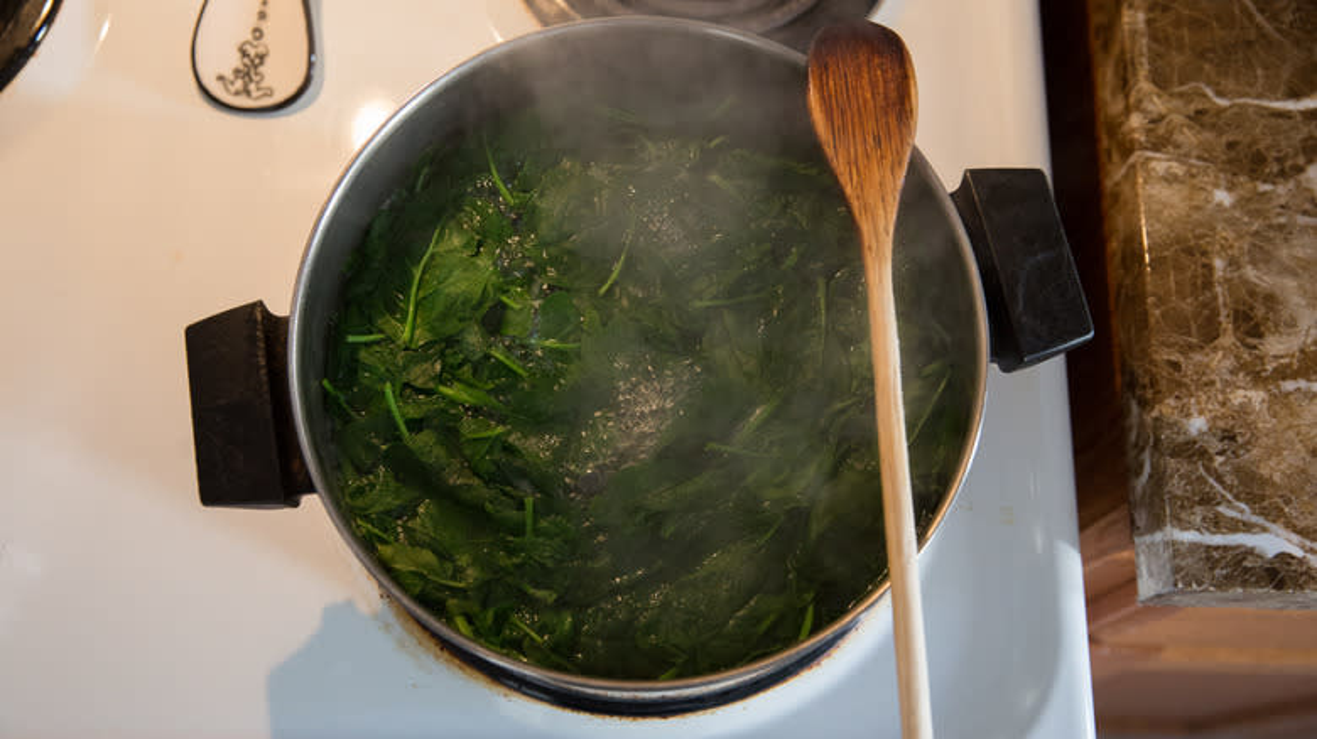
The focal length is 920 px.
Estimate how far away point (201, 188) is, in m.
0.397
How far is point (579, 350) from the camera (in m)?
0.370
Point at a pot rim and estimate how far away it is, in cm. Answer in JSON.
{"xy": [537, 674], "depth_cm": 30.6}
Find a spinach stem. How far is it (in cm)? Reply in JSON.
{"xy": [414, 292], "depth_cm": 37.4}
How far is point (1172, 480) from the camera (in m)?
0.393
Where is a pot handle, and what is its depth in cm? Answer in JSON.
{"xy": [243, 410], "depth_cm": 31.6}
